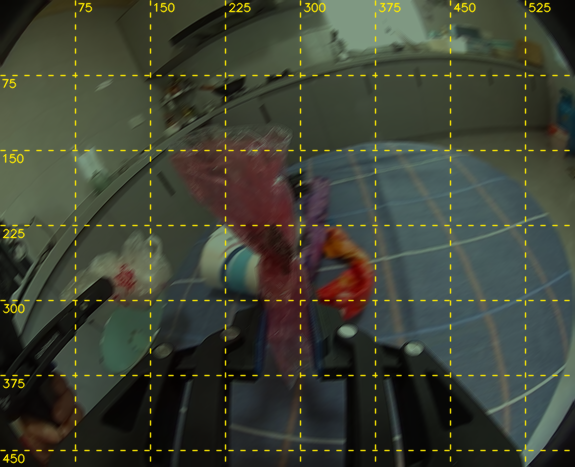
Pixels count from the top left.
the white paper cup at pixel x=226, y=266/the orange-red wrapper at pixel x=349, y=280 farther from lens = white paper cup
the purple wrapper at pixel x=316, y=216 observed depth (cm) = 26.1
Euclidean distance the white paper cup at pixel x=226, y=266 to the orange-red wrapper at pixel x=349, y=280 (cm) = 13.3
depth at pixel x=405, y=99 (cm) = 128.2
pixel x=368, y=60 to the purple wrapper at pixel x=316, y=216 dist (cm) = 160.8
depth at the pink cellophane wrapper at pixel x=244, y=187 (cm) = 8.5
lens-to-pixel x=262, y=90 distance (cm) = 139.4
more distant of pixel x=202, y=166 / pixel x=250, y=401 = pixel x=250, y=401
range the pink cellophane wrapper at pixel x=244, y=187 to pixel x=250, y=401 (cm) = 18.9
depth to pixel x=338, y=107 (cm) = 143.3
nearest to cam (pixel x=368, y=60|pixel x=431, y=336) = pixel x=431, y=336
